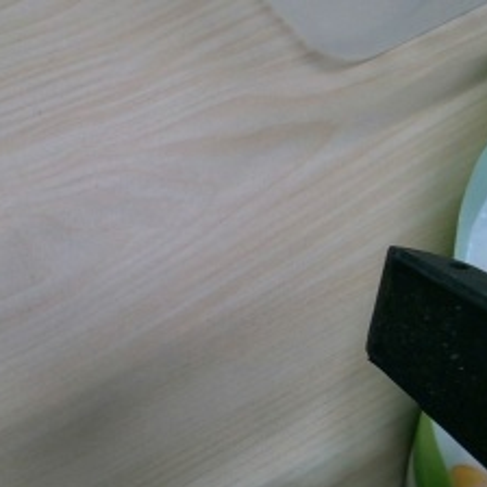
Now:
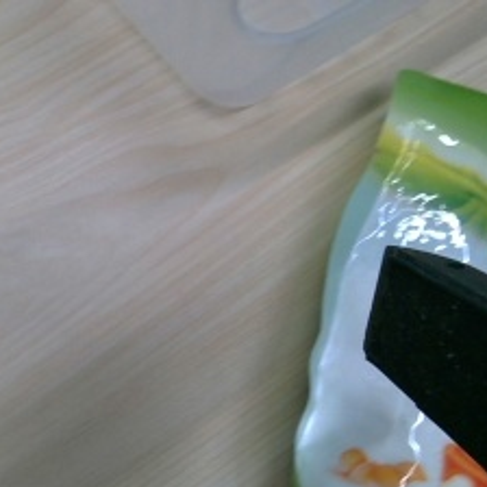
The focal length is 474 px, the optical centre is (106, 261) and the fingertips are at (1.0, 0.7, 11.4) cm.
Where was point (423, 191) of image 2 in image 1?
out of view
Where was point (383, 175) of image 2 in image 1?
out of view
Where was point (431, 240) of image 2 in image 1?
out of view
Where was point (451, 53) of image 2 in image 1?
out of view
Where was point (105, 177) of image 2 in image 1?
[209, 122]
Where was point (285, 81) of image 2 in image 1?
[401, 40]
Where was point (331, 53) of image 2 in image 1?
[451, 14]
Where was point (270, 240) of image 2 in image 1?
[385, 196]
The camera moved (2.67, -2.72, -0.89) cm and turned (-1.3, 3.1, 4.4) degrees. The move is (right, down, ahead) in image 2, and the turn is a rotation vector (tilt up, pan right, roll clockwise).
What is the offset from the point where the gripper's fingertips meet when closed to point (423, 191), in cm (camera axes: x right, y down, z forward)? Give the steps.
Match in image 1: out of view, so can't triangulate
Depth by eye ≈ 17.9 cm
Right of the camera = (x - centre x) × depth / focal length = (423 - 106) × 17.9 / 474 = 12.0 cm
Down from the camera = (y - centre y) × depth / focal length = (191 - 261) × 17.9 / 474 = -2.6 cm
From the fingertips = (right, down, depth) - fingertips = (12.0, -2.6, 17.9) - (1.0, 0.7, 11.4) = (11.0, -3.3, 6.5) cm
Would the fingertips close on that exact spot? no
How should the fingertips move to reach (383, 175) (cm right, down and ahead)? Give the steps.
Match in image 1: out of view, so can't triangulate
Depth by eye ≈ 18.0 cm
Right of the camera = (x - centre x) × depth / focal length = (383 - 106) × 18.0 / 474 = 10.5 cm
Down from the camera = (y - centre y) × depth / focal length = (175 - 261) × 18.0 / 474 = -3.3 cm
From the fingertips = (right, down, depth) - fingertips = (10.5, -3.3, 18.0) - (1.0, 0.7, 11.4) = (9.5, -4.0, 6.6) cm
Would the fingertips close on that exact spot? no
